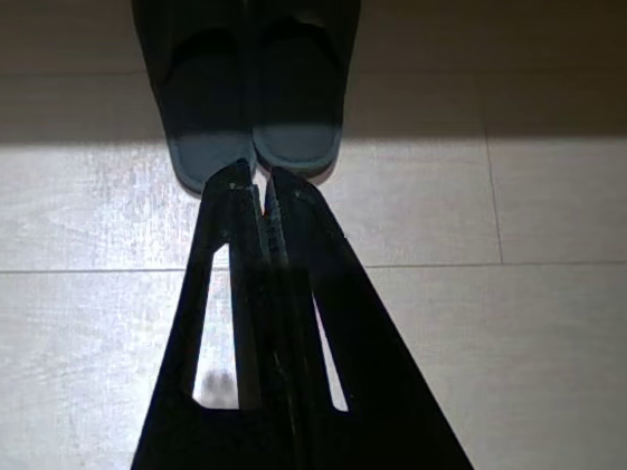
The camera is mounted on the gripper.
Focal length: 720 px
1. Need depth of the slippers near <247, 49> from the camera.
Estimated at 67.9 centimetres.
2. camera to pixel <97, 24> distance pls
Looks like 68.6 centimetres.
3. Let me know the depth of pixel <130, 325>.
I'd estimate 62.2 centimetres.
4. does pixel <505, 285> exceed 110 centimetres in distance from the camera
No
